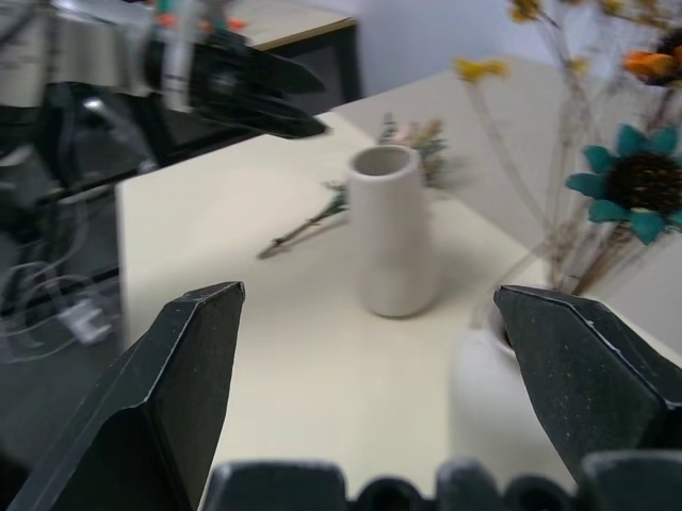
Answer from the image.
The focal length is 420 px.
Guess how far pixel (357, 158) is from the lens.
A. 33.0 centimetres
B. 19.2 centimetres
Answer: A. 33.0 centimetres
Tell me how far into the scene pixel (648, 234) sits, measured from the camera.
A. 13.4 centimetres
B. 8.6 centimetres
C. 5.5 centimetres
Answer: A. 13.4 centimetres
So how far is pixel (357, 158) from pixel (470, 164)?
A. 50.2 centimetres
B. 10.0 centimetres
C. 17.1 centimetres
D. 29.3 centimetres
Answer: D. 29.3 centimetres
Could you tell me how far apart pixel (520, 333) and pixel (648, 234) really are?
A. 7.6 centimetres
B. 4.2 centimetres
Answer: A. 7.6 centimetres
